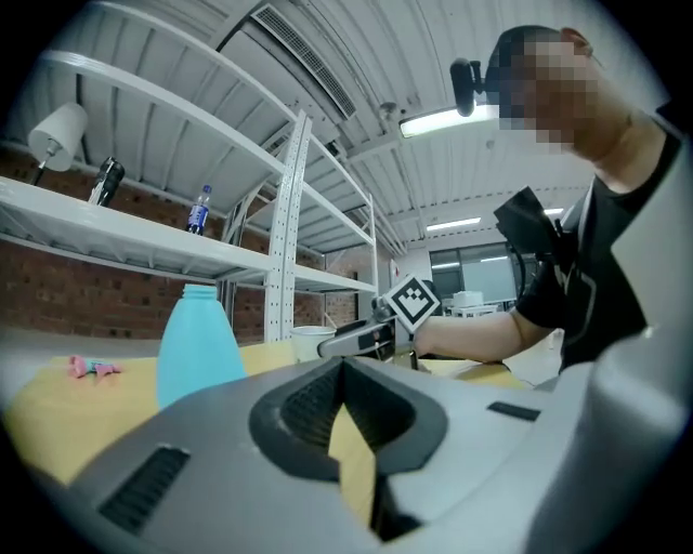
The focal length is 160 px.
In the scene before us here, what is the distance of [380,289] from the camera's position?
7.190ft

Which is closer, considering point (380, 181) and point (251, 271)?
point (251, 271)

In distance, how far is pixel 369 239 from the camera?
4.412 ft

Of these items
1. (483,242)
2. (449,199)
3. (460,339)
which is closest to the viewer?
(460,339)

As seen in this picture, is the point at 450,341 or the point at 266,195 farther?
the point at 266,195

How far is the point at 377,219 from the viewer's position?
2984 millimetres

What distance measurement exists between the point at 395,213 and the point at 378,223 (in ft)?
2.178

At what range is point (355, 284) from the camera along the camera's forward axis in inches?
41.10

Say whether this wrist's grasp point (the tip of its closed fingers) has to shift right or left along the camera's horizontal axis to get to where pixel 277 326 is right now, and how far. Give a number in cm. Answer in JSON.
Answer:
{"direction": "left", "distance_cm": 23.8}

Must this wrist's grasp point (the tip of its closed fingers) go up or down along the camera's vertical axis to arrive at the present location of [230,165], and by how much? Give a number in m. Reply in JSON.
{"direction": "up", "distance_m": 0.529}

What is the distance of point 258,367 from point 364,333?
22.9 cm

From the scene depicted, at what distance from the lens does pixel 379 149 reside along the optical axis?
5.435 feet

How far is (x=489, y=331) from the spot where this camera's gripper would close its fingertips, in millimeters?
266

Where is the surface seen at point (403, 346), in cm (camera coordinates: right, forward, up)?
(8.2, 21.6, -10.1)

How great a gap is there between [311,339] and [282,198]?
55.5cm

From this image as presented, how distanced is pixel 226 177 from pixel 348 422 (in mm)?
953

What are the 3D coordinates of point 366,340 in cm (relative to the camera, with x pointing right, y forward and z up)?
(2.9, 22.5, -9.2)

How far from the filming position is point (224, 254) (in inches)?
15.06

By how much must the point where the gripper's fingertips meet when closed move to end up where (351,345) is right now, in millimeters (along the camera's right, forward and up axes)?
(-1, 109, -44)

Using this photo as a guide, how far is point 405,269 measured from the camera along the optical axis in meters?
4.884

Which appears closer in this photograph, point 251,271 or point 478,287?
point 251,271

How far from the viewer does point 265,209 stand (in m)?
0.869

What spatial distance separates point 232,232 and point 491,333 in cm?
115.4

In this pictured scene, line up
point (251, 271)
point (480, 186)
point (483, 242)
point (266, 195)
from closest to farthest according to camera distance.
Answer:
point (251, 271) → point (266, 195) → point (480, 186) → point (483, 242)

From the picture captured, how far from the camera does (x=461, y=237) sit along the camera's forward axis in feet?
13.835

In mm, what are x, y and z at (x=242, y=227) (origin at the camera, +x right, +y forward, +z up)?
(-685, 949, 321)

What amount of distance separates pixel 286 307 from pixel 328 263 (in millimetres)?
1189
